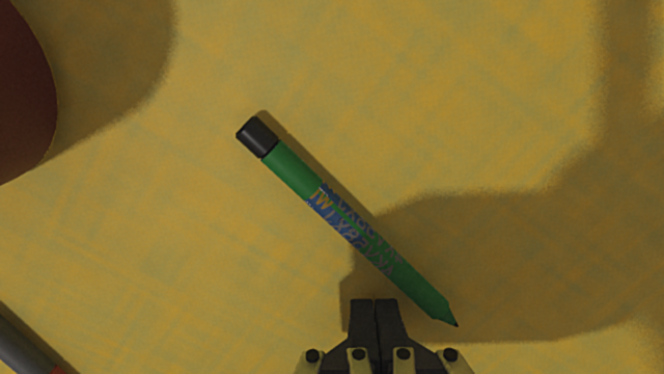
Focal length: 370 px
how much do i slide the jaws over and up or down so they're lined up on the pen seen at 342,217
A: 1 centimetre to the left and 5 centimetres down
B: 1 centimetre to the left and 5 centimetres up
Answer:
B
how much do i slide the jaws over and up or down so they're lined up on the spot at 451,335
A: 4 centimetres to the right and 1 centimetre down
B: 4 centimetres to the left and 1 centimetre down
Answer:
A
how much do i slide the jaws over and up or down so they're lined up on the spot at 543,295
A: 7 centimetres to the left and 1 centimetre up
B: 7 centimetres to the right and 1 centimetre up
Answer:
B
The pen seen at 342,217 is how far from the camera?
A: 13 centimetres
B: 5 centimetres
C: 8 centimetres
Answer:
A
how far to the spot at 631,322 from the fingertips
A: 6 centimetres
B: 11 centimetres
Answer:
B
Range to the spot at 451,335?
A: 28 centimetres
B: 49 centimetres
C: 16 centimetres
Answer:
C
